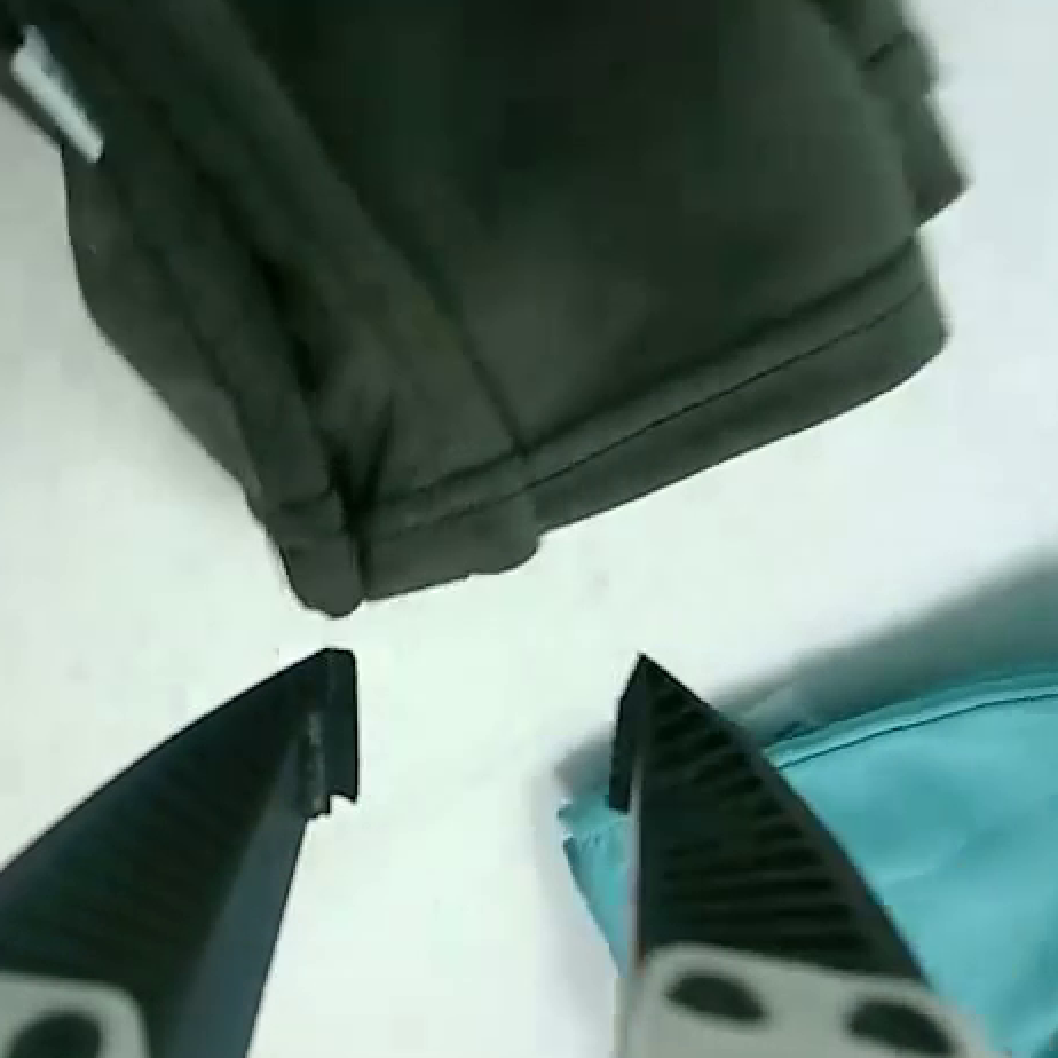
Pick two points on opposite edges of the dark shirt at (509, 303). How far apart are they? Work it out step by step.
Real span ≈ 15.1 cm
Edges: (85, 303), (937, 303)
Span in pixels = 937 − 85 = 852 px
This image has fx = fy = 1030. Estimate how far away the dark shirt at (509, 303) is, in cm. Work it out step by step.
Depth = focal length × real span ÷ span in pixels = 1030 × 15.1 ÷ 852 = 18.3 cm
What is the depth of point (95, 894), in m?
0.088
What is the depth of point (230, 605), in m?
0.215
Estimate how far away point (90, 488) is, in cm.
20.5
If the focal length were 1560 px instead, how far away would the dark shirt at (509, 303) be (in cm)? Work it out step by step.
Depth = focal length × real span ÷ span in pixels = 1560 × 15.1 ÷ 852 = 27.6 cm
